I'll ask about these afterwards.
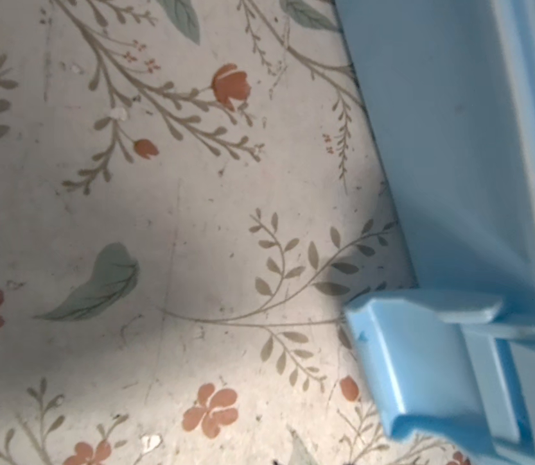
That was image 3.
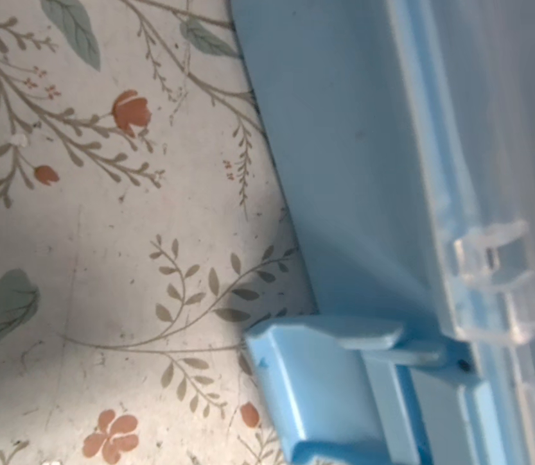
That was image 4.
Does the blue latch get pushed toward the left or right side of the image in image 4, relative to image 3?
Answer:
left
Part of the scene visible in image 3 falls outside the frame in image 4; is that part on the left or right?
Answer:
left
